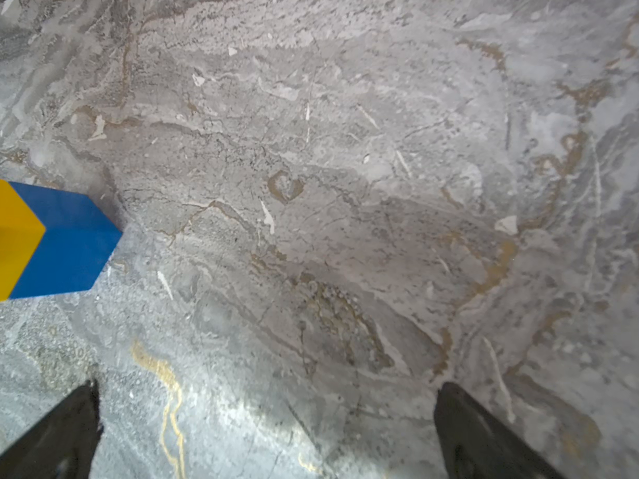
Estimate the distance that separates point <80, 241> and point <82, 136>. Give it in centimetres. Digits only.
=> 6.3
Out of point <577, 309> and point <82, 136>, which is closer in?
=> point <577, 309>
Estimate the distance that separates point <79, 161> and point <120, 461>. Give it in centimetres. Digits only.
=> 13.5
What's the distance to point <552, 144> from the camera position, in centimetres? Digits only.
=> 12.0
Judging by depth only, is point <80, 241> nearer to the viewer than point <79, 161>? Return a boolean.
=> true
